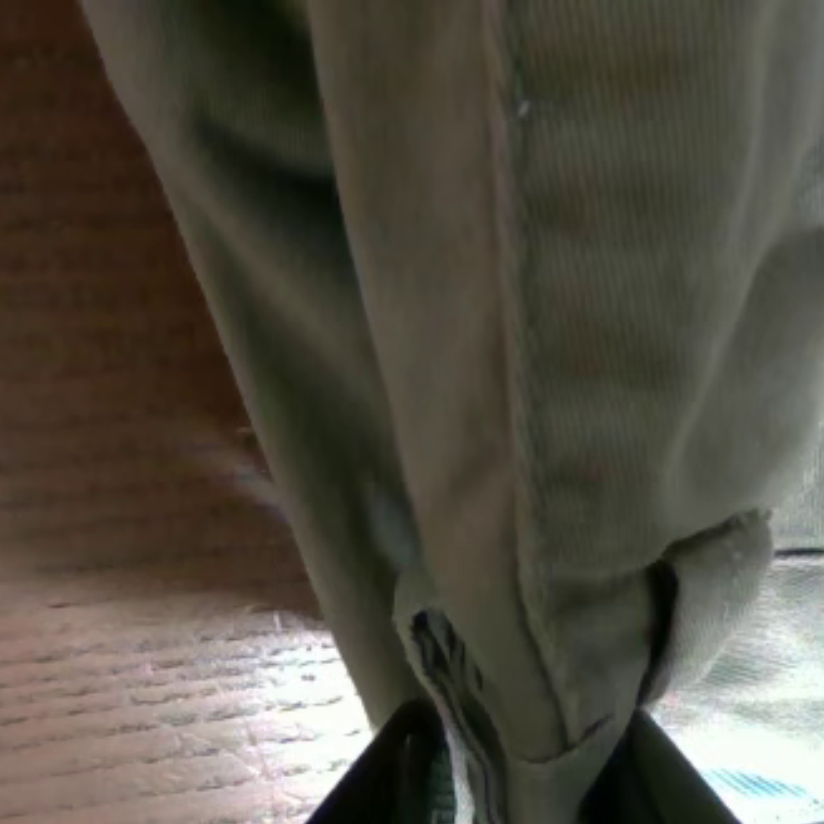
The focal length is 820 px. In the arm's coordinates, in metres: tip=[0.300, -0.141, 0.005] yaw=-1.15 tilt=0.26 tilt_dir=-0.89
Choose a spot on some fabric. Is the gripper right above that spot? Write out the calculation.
Fabric: pixel (769, 315)
Where the gripper would land: (513, 742)
Gap right in the picture ≈ 0.031 m
Gap up in the picture ≈ 0.047 m
Picture right, in the arm's axes = (cos(yaw), sin(yaw)) = (cos(-1.15), sin(-1.15)) = (0.408, -0.913)
Picture up, in the arm's axes = (-sin(yaw), cos(yaw)) = (0.913, 0.408)
Move = gap right · picture right + gap up · picture up = 0.031 · (0.408, -0.913) + 0.047 · (0.913, 0.408) = (0.056, -0.009) m
Goal = tip + move = (0.300, -0.141) + (0.056, -0.009) = (0.356, -0.150) m
Length of the move = √(0.056² + (-0.009)²) = 0.057 m
Lined up (within 0.02 m)? 0.057 ≥ 0.02, so no
